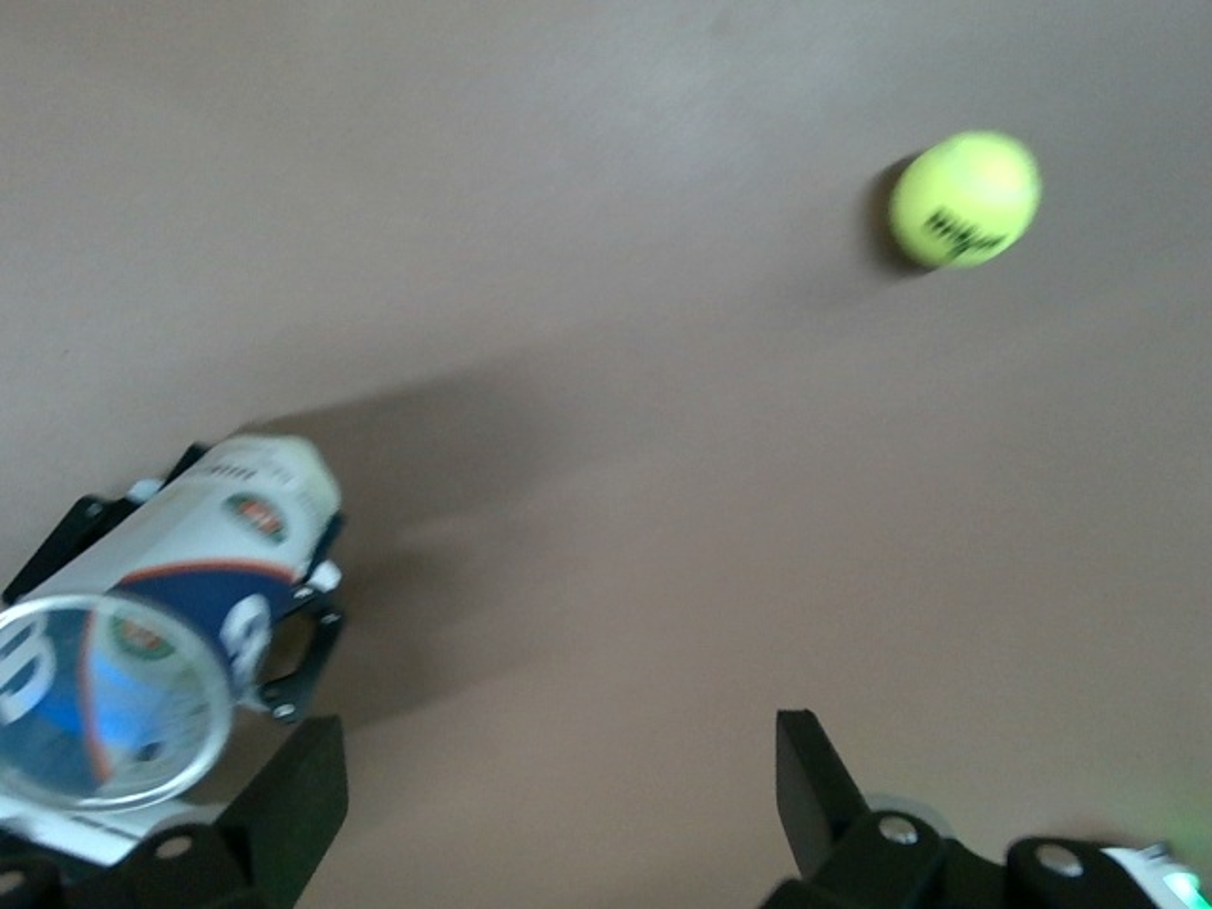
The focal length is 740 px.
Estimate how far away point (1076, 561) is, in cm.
51.3
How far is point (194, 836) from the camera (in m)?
0.106
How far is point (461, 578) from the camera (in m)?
0.443
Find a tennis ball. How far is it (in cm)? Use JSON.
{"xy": [966, 199], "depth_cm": 36.5}
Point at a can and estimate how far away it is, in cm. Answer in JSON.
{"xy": [133, 743], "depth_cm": 24.7}
